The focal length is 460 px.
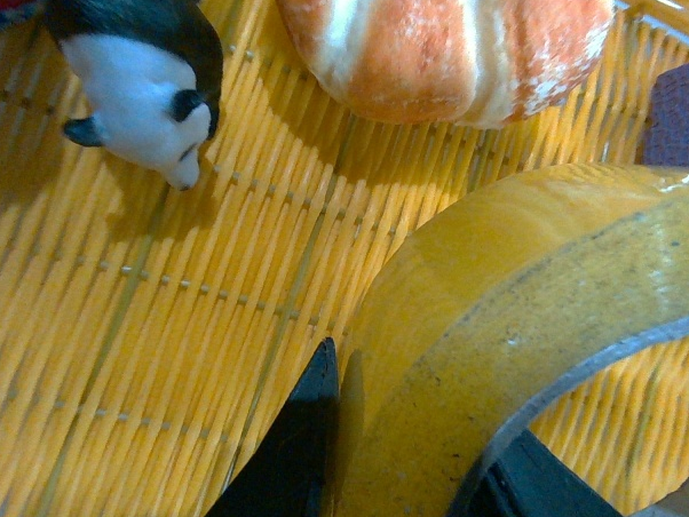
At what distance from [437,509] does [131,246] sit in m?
0.11

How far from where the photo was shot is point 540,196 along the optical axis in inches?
2.75

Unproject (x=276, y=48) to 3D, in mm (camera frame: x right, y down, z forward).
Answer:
(-21, -64, 139)

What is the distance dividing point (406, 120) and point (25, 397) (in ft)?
0.42

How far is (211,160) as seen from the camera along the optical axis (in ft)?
0.44

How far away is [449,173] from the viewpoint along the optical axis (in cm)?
15.2

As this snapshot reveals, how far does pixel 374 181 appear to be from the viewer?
0.15m

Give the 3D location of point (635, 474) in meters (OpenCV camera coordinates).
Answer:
(0.103, 0.076, 0.161)

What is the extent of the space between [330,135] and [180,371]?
84 millimetres

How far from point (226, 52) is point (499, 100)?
8.0 centimetres

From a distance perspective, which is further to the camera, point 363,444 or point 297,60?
point 297,60

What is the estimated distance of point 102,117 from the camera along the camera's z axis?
94mm

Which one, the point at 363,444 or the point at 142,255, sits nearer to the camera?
the point at 363,444

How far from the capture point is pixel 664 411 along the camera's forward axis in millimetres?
165

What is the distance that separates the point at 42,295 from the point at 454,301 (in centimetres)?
11.8

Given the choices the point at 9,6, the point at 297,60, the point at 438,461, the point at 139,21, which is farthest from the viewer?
the point at 297,60

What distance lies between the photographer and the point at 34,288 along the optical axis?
12.3 centimetres

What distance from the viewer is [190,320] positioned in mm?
134

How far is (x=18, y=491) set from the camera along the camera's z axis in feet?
0.40

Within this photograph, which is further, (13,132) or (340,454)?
(13,132)

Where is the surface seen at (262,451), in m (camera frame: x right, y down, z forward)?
(-0.012, 0.029, 0.068)

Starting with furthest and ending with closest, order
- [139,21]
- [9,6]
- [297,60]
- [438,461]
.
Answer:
[297,60] > [9,6] > [139,21] > [438,461]

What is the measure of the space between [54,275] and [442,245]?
0.361ft
